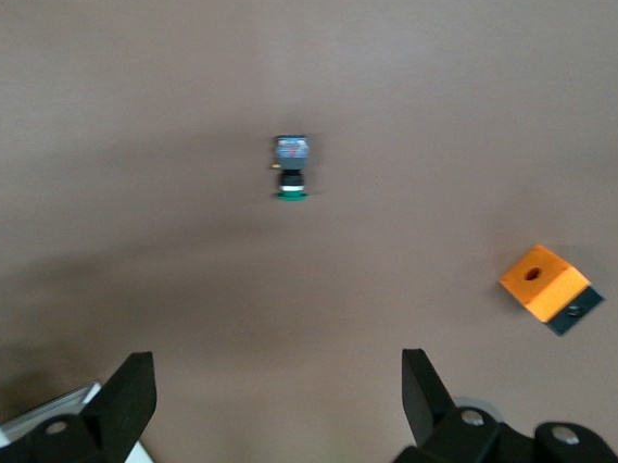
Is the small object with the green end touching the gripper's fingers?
No, it is lying on the surface away from the gripper's fingers.

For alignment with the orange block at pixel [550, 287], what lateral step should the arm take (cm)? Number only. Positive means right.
30.2

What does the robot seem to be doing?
It seems to be hovering over a surface with its gripper open, perhaps about to pick up one of the small objects there.

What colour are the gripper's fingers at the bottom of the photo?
Black

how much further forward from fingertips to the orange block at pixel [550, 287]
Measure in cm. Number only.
32.0

